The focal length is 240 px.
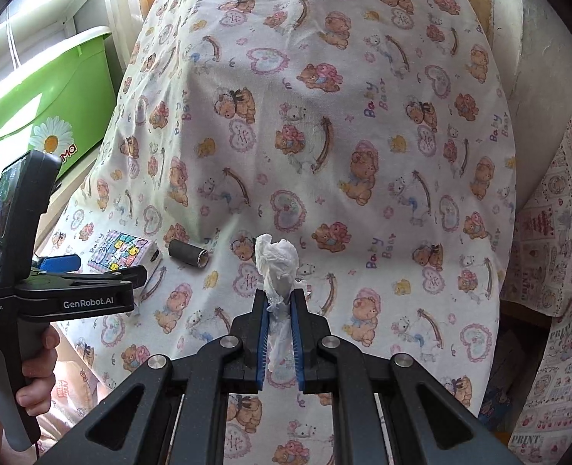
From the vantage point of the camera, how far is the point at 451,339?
0.149 metres

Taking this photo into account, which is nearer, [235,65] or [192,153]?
[235,65]

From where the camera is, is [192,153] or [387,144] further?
[192,153]

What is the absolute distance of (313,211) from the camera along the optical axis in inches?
7.59

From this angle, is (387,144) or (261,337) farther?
(387,144)

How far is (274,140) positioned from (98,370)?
0.855 ft

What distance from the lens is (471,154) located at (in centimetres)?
18.6

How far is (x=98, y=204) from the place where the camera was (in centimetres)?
26.5

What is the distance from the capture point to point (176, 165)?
0.636 feet

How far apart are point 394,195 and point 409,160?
0.034 meters

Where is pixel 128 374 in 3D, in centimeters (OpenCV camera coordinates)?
(-13.4, 12.2, 14.2)

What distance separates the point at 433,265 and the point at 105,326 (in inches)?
12.86

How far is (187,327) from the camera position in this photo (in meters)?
0.163

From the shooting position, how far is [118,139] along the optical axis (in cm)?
22.5

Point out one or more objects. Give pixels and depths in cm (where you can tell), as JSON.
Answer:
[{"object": "pack", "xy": [123, 251], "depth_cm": 19.8}, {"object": "crumpled white tissue", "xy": [278, 262], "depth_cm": 11.1}, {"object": "patterned fabric", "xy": [549, 283]}]

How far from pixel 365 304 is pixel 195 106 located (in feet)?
0.710

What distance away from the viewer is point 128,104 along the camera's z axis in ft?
0.696

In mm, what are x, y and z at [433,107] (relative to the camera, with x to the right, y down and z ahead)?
(139, -117, 167)
